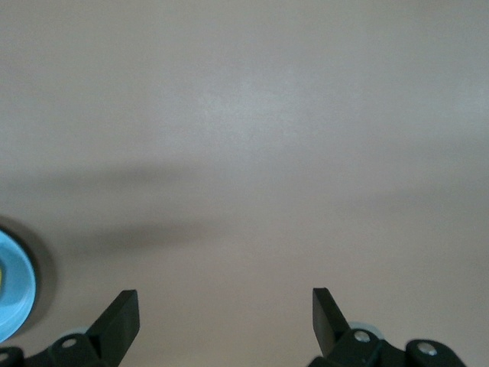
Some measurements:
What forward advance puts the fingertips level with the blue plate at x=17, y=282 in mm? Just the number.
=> 252
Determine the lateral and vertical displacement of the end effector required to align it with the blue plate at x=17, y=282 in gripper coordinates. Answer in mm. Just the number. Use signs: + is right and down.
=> [-318, 111]
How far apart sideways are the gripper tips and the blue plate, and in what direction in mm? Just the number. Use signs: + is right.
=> -318
